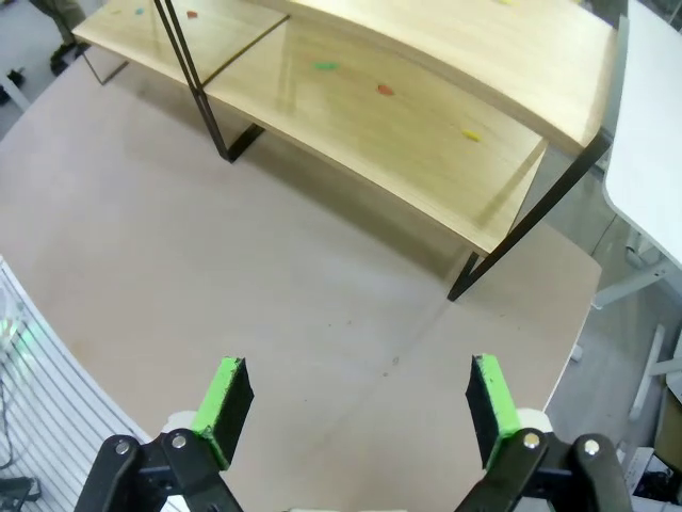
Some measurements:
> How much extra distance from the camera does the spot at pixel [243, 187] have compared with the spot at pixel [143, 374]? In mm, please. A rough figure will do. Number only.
77
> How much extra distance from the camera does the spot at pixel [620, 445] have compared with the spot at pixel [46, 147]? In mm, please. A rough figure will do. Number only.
455
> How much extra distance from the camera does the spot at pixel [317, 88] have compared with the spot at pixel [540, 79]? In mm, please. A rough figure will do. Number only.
210
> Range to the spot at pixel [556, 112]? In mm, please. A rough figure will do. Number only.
184
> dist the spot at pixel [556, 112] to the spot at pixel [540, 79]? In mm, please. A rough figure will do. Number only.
26
